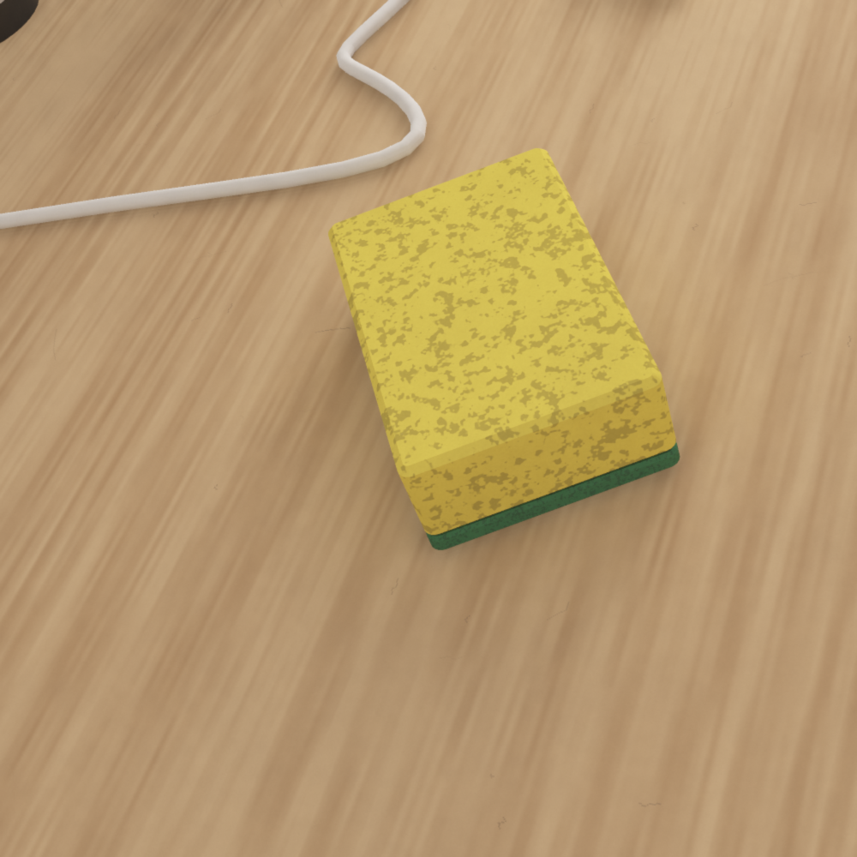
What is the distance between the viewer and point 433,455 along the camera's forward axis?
360 millimetres

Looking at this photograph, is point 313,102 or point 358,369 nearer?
point 358,369

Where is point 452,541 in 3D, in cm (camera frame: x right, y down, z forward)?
(0.6, 3.0, 38.1)

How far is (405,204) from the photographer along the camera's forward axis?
0.430m

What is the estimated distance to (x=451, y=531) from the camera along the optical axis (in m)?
0.380

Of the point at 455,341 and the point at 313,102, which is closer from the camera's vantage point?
the point at 455,341

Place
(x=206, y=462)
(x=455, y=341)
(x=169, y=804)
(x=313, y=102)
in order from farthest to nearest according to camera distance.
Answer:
(x=313, y=102), (x=206, y=462), (x=455, y=341), (x=169, y=804)

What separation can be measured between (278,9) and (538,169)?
0.219m

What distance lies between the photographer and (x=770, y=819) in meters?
0.311

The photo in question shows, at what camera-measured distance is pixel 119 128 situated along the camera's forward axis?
1.865 feet

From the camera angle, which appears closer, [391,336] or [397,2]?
[391,336]

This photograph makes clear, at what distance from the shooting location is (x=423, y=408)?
14.64 inches

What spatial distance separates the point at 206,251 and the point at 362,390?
0.101 metres

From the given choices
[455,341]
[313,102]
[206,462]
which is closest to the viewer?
[455,341]

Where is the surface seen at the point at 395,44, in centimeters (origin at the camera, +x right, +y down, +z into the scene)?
(-1.3, -14.8, 55.3)

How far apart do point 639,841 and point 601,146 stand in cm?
24.6

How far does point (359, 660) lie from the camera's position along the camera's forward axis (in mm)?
368

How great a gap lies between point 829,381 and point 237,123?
0.263 meters

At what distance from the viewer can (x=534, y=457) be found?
0.365m

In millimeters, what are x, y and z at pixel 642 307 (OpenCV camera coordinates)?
(63, -36, 423)

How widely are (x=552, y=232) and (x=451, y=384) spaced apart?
5.9 centimetres

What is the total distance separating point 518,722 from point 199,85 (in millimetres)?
330

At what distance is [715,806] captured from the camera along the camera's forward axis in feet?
1.037
